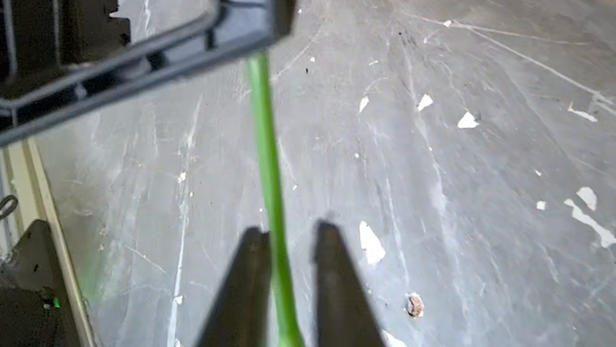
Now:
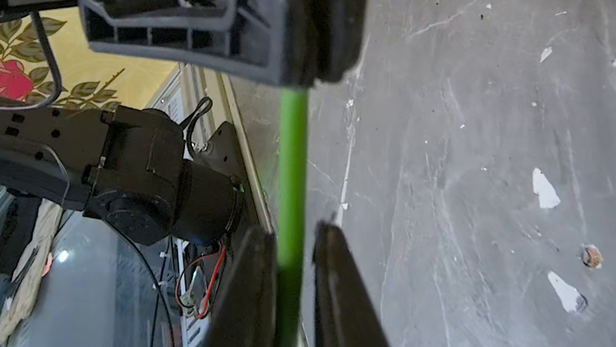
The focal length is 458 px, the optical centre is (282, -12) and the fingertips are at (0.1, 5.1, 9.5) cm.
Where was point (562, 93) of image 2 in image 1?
[379, 141]
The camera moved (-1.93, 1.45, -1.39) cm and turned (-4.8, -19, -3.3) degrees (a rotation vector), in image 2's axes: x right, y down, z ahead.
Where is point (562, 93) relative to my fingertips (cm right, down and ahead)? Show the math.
Match in image 1: (379, 141)
Lens distortion: small, but non-square pixels can throw off triangulation
Depth ≈ 28.3 cm
Right of the camera ≈ 17.3 cm
Down from the camera ≈ 6.0 cm
From the fingertips = (right, down, depth) - fingertips = (17.3, 6.0, 28.3) - (0.1, 5.1, 9.5) = (17.2, 0.9, 18.8) cm
Between the fingers? no
